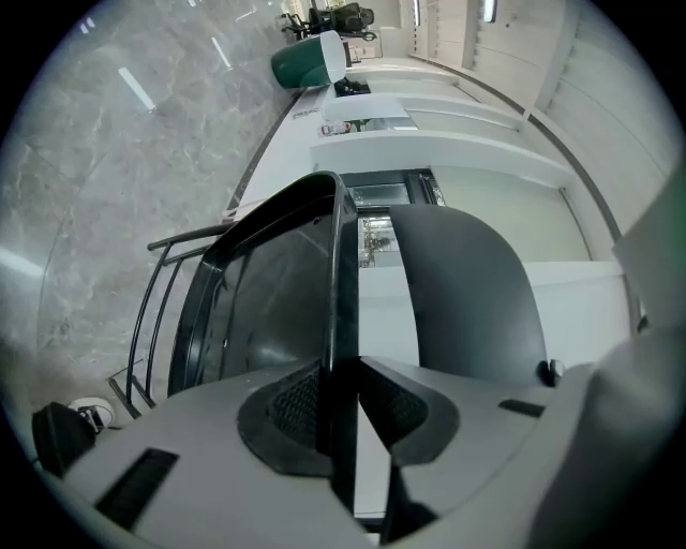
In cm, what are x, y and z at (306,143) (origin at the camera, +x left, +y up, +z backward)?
(24.7, 81.9, -82.8)

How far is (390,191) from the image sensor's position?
1086 mm

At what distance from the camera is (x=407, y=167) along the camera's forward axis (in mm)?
915

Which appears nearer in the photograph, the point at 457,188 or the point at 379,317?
the point at 379,317

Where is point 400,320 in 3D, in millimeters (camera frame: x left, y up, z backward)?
(-165, -137, -467)

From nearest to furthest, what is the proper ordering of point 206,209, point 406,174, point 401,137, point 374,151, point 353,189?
point 206,209
point 401,137
point 374,151
point 406,174
point 353,189

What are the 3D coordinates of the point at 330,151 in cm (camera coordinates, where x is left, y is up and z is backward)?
(9.0, 73.8, -83.2)

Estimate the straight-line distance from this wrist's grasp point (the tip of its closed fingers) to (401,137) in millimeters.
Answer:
1072

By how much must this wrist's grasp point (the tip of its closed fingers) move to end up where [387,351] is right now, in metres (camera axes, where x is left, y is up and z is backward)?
(-0.115, -0.172, -0.334)

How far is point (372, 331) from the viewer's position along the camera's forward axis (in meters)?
0.470

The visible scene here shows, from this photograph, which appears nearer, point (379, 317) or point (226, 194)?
point (379, 317)

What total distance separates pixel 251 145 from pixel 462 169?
1456 mm

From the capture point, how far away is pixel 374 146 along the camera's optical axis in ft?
2.597

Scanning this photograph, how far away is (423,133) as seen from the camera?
0.698 metres

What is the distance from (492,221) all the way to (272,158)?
1.335 metres

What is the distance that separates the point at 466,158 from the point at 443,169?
189 mm

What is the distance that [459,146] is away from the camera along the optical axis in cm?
70.1

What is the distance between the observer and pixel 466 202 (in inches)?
29.16

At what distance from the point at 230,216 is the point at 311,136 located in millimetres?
732

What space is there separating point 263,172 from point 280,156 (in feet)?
0.519

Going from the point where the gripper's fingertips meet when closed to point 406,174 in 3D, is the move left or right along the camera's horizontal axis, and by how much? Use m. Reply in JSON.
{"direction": "right", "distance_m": 0.408}

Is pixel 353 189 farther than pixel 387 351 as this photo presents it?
Yes

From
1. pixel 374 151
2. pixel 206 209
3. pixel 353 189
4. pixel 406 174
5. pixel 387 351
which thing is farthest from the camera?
pixel 353 189

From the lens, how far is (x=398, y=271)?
494 mm

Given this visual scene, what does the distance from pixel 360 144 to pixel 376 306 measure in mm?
900

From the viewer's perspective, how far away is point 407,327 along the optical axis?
1.498ft

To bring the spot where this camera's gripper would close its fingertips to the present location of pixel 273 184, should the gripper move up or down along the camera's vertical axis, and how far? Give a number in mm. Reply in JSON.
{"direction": "up", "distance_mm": 517}
